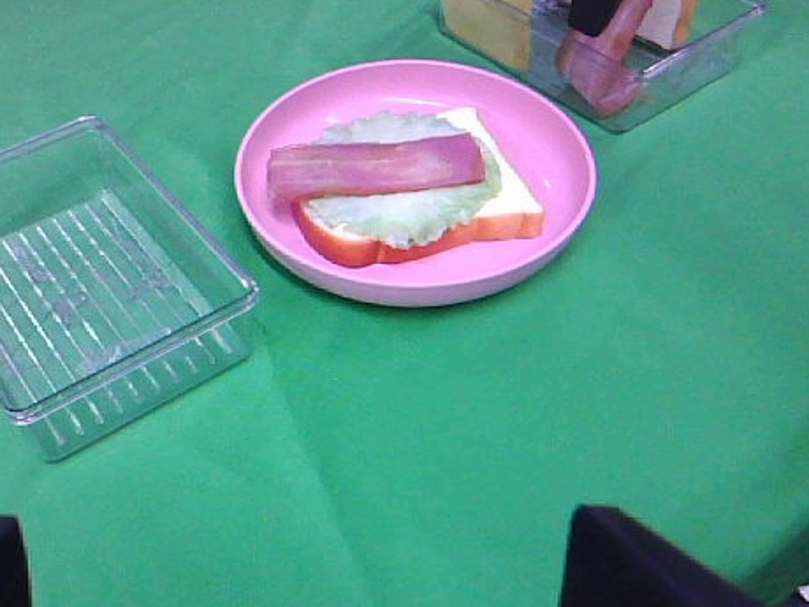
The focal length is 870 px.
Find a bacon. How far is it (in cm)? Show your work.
Position in the image: (305, 171)
Endpoints: (267, 175), (481, 157)
Size in pixels = √((481 − 267)² + (175 − 157)²) = 215 px
Actual size ≈ 12.5 cm
Distance = focal length × actual size ÷ size in pixels = 870 × 12.5 ÷ 215 = 50.6 cm
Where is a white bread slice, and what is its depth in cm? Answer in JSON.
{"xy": [512, 213], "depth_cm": 49.5}
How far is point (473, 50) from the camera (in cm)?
64.4
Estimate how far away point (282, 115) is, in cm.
56.0
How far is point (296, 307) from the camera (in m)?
0.488
